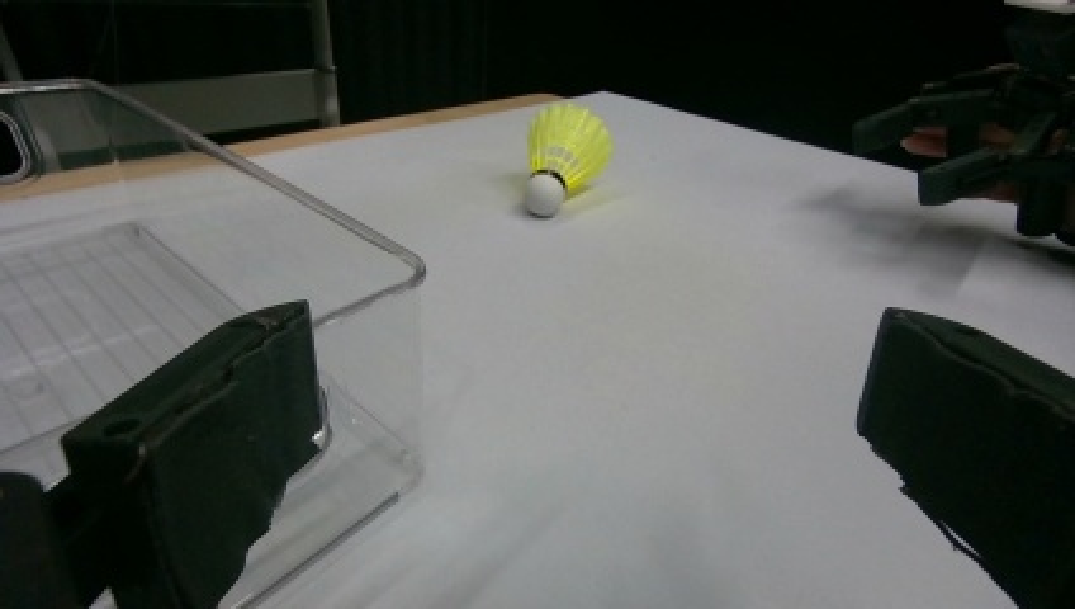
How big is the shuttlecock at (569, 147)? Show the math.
Actual span: about 6.8 cm
Opposite edges: (567, 197), (572, 103)
Apparent span = sqrt((572 - 567)^2 + (197 - 103)^2) = 94 px
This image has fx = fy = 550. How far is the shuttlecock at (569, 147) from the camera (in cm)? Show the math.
Depth = focal length * actual span / apparent span = 550 * 6.8 / 94 = 39.8 cm
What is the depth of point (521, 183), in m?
0.414
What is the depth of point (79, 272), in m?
0.262
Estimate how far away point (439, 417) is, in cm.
20.7
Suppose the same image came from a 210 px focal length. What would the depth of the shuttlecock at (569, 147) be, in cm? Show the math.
Depth = focal length * actual span / apparent span = 210 * 6.8 / 94 = 15.2 cm
